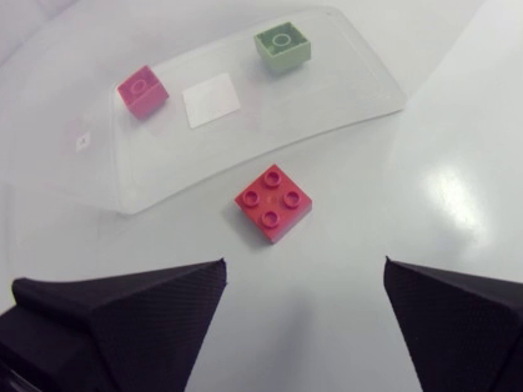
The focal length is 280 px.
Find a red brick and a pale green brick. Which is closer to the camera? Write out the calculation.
Red brick: pixel (275, 204), depth: about 15.6 cm
Pale green brick: pixel (282, 46), depth: about 18.7 cm
Comparison: 15.6 < 18.7
Answer: red brick
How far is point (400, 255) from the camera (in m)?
0.165
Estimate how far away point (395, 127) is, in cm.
19.1
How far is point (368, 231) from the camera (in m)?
0.170
